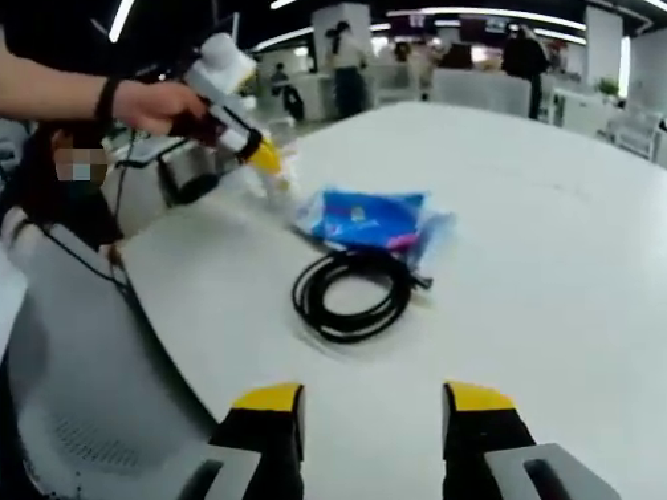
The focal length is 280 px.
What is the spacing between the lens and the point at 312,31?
3.522 m

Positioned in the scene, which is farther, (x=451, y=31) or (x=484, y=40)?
(x=451, y=31)

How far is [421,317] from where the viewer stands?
0.793ft

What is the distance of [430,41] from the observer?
2.660 meters

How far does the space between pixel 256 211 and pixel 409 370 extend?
0.352m

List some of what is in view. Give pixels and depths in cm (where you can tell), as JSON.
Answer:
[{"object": "tissue pack", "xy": [371, 220], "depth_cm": 34.0}, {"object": "coiled cable", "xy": [354, 293]}]

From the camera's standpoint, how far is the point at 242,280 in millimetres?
324

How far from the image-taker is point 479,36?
2.208 metres

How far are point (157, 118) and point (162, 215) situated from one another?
317mm

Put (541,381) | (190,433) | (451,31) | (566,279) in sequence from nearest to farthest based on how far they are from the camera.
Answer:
(541,381) → (190,433) → (566,279) → (451,31)

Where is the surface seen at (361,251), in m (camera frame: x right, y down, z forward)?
(0.030, 0.001, 0.298)

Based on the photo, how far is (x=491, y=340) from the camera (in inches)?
8.11

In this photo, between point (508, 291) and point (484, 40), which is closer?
point (508, 291)

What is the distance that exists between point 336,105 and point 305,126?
590 mm

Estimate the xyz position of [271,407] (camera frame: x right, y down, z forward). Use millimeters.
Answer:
(-22, 52, 82)

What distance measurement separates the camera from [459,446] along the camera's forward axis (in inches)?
2.43

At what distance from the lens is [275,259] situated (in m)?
0.344

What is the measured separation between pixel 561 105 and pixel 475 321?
323.3cm
